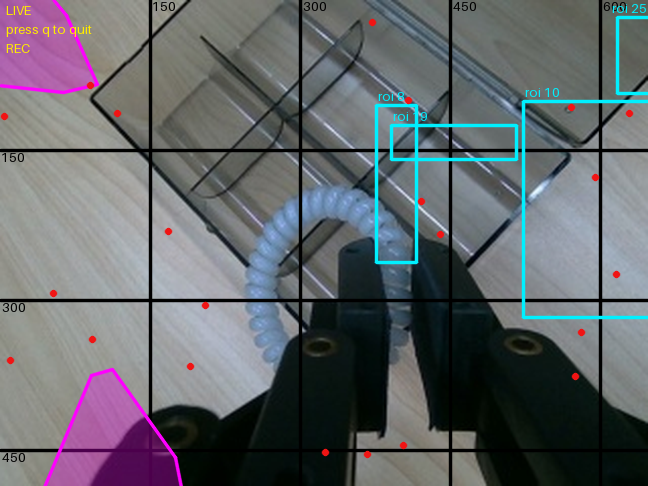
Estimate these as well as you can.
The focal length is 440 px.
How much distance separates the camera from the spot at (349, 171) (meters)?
0.230
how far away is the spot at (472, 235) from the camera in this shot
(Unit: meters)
0.212
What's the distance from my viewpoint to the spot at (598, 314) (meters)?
0.194
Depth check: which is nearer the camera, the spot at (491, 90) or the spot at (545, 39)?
spot at (491, 90)
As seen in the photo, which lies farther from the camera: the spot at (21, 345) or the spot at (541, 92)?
spot at (21, 345)
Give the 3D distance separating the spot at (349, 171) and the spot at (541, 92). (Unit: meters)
0.107
